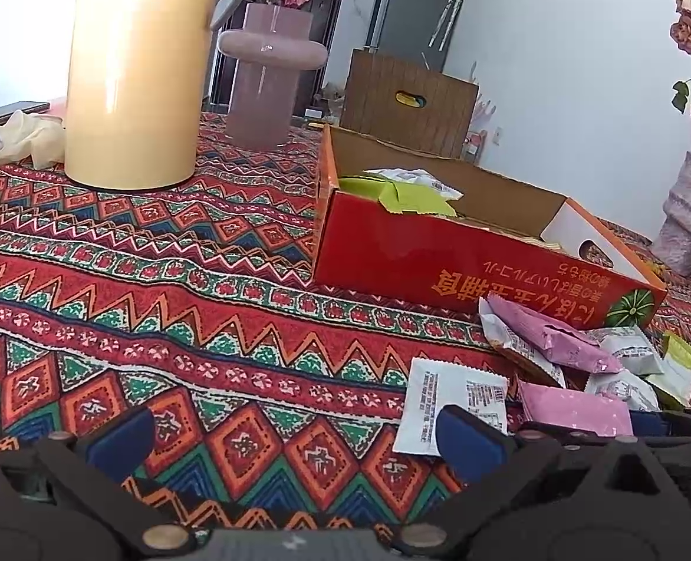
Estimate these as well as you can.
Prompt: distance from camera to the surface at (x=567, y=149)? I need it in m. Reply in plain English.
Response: Depth: 1.423 m.

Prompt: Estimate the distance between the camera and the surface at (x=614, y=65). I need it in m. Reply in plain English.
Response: About 1.149 m from the camera.

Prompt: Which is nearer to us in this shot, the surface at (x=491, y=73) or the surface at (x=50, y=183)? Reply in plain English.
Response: The surface at (x=50, y=183), I think.

